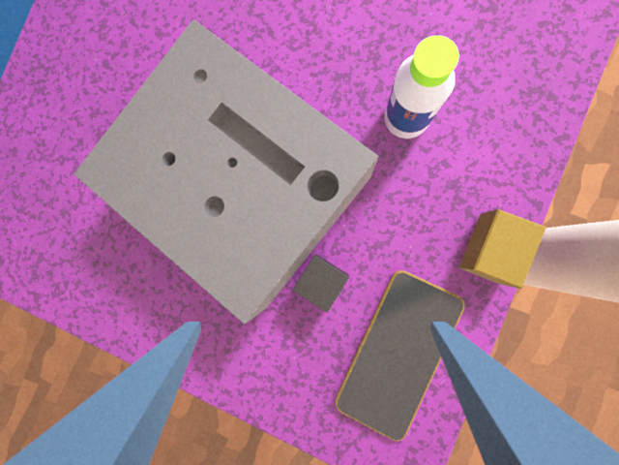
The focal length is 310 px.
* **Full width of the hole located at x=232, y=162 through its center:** 9 millimeters
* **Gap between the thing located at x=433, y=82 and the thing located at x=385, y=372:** 131 millimeters
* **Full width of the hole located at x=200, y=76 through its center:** 12 millimeters
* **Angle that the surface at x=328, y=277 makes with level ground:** 0°
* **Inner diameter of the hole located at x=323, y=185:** 25 millimeters
